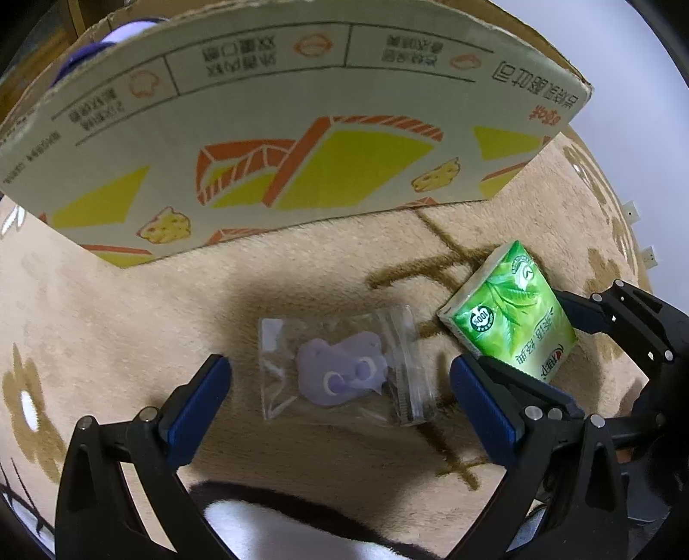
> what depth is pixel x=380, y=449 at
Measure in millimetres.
107 mm
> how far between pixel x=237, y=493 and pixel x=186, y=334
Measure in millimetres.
85 mm
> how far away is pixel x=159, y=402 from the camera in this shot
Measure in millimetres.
98 mm
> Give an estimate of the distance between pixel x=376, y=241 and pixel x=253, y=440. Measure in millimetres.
115 mm
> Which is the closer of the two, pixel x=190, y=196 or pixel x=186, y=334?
Pixel x=190, y=196
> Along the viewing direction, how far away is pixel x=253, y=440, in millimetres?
102 mm
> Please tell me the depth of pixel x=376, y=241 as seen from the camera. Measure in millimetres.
135 mm
